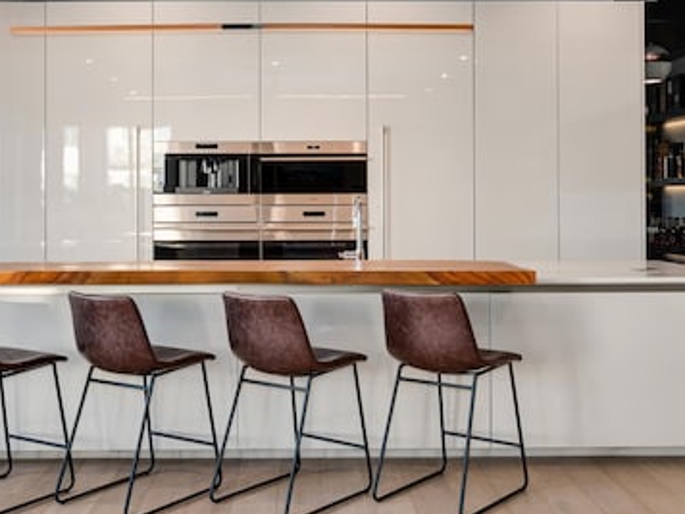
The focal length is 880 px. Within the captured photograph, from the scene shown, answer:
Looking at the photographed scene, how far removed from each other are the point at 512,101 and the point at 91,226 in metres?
2.78

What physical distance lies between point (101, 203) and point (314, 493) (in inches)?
105

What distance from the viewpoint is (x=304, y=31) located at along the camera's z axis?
5461 millimetres

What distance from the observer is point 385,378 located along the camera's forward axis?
3.98 metres

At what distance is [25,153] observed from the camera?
17.9ft

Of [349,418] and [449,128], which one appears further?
[449,128]

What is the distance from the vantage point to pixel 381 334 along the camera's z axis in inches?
156

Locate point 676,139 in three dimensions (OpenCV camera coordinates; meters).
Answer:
(2.29, -0.81, 6.11)

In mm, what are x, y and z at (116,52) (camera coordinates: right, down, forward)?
(-1426, -1286, 5425)

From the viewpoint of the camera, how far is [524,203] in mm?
5595

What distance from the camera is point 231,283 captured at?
3.62 meters

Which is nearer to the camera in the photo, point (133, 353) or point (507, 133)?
point (133, 353)

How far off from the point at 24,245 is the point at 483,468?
3183mm

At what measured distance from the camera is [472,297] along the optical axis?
3.98 metres

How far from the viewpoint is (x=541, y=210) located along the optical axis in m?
5.61

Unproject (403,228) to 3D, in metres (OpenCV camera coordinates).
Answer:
(0.38, -0.19, 5.60)

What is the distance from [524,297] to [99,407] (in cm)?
197

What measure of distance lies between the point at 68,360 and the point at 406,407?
5.03 ft

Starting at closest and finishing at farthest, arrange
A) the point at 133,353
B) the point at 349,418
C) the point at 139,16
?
the point at 133,353 < the point at 349,418 < the point at 139,16

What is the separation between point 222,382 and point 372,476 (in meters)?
0.78

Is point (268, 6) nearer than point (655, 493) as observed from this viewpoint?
No

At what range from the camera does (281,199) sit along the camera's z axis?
5.56 metres

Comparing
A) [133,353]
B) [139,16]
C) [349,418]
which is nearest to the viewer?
[133,353]
